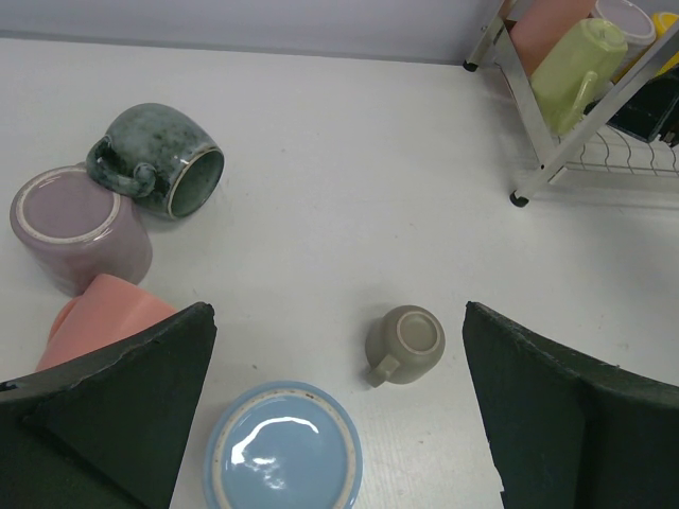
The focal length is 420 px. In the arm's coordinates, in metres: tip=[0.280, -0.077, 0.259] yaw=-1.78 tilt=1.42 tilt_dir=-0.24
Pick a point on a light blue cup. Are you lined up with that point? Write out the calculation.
Light blue cup: pixel (283, 446)
Going straight down, the gripper lands at: (290, 401)
Gap right in the picture ≈ -0.002 m
Gap up in the picture ≈ -0.029 m
Picture right, in the arm's axes = (cos(yaw), sin(yaw)) = (cos(-1.78), sin(-1.78)) = (-0.208, -0.978)
Picture up, in the arm's axes = (-sin(yaw), cos(yaw)) = (0.978, -0.208)
Move = gap right × picture right + gap up × picture up = -0.002 × (-0.208, -0.978) + (-0.029) × (0.978, -0.208) = (-0.028, 0.008) m
New position = tip + move = (0.280, -0.077) + (-0.028, 0.008) = (0.252, -0.069) m
Length of the move = √((-0.028)² + 0.008²) = 0.029 m
Lined up (within 0.02 m)? 0.029 ≥ 0.02, so no
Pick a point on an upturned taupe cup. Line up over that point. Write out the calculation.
Upturned taupe cup: pixel (405, 341)
Going straight down, the gripper lands at: (290, 401)
Gap right in the picture ≈ 0.098 m
Gap up in the picture ≈ 0.061 m
Picture right, in the arm's axes = (cos(yaw), sin(yaw)) = (cos(-1.78), sin(-1.78)) = (-0.208, -0.978)
Picture up, in the arm's axes = (-sin(yaw), cos(yaw)) = (0.978, -0.208)
Move = gap right × picture right + gap up × picture up = 0.098 × (-0.208, -0.978) + 0.061 × (0.978, -0.208) = (0.039, -0.109) m
New position = tip + move = (0.280, -0.077) + (0.039, -0.109) = (0.319, -0.186) m
Length of the move = √(0.039² + (-0.109)²) = 0.116 m
Lined up to begin with (within 0.02 m)? 0.116 ≥ 0.02, so no
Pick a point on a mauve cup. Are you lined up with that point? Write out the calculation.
Mauve cup: pixel (74, 227)
Going straight down, the gripper lands at: (290, 401)
Gap right in the picture ≈ -0.169 m
Gap up in the picture ≈ 0.113 m
Picture right, in the arm's axes = (cos(yaw), sin(yaw)) = (cos(-1.78), sin(-1.78)) = (-0.208, -0.978)
Picture up, in the arm's axes = (-sin(yaw), cos(yaw)) = (0.978, -0.208)
Move = gap right × picture right + gap up × picture up = -0.169 × (-0.208, -0.978) + 0.113 × (0.978, -0.208) = (0.146, 0.142) m
New position = tip + move = (0.280, -0.077) + (0.146, 0.142) = (0.426, 0.065) m
Length of the move = √(0.146² + 0.142²) = 0.204 m
Lined up (within 0.02 m)? 0.204 ≥ 0.02, so no
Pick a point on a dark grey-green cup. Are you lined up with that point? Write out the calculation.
Dark grey-green cup: pixel (160, 159)
Going straight down, the gripper lands at: (290, 401)
Gap right in the picture ≈ -0.123 m
Gap up in the picture ≈ 0.186 m
Picture right, in the arm's axes = (cos(yaw), sin(yaw)) = (cos(-1.78), sin(-1.78)) = (-0.208, -0.978)
Picture up, in the arm's axes = (-sin(yaw), cos(yaw)) = (0.978, -0.208)
Move = gap right × picture right + gap up × picture up = -0.123 × (-0.208, -0.978) + 0.186 × (0.978, -0.208) = (0.207, 0.082) m
New position = tip + move = (0.280, -0.077) + (0.207, 0.082) = (0.487, 0.005) m
Length of the move = √(0.207² + 0.082²) = 0.223 m
Lined up (within 0.02 m)? 0.223 ≥ 0.02, so no
